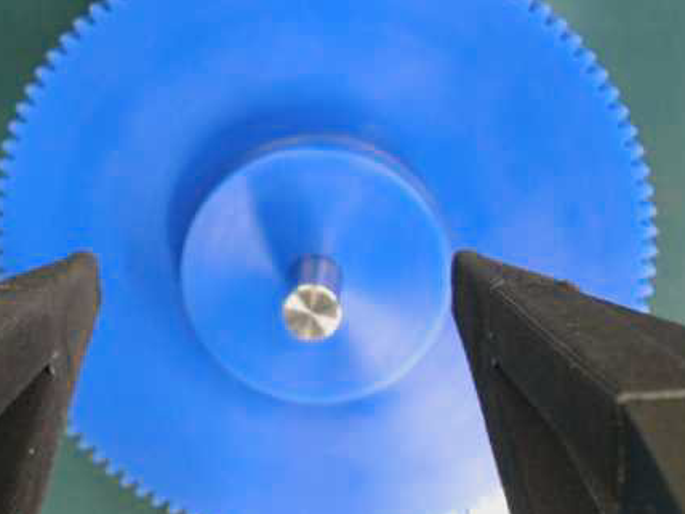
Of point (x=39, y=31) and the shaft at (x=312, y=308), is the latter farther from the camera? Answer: no
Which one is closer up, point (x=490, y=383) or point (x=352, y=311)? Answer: point (x=490, y=383)
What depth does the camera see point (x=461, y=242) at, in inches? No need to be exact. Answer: 9
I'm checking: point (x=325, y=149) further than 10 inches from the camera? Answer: no
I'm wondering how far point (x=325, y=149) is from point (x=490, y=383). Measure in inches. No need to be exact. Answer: 3
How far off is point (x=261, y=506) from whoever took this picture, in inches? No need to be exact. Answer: 10
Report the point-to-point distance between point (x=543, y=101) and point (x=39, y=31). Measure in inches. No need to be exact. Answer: 5
